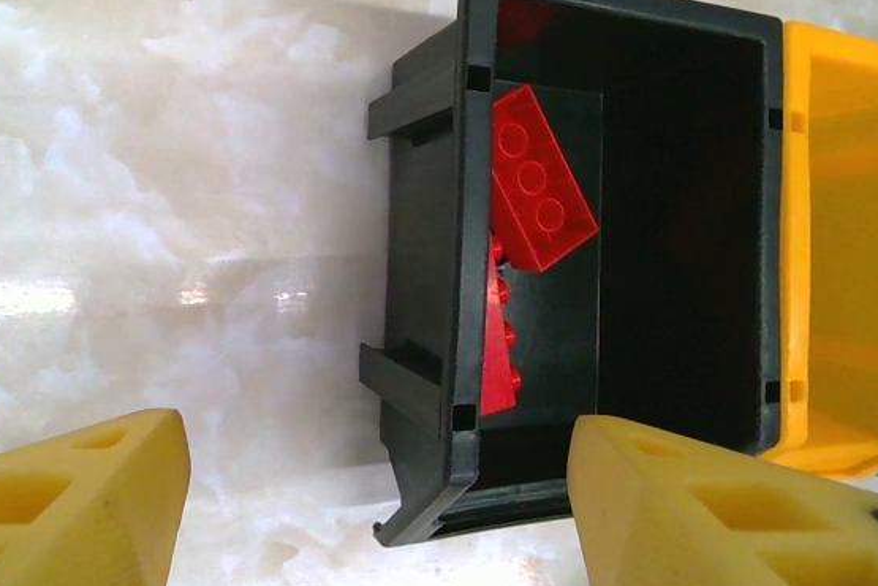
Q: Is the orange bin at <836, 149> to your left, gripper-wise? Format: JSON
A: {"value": false}
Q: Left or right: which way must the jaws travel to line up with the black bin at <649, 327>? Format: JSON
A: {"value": "right"}
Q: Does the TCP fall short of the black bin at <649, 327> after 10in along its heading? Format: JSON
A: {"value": false}
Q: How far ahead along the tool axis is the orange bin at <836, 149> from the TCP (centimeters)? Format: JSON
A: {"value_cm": 20.9}
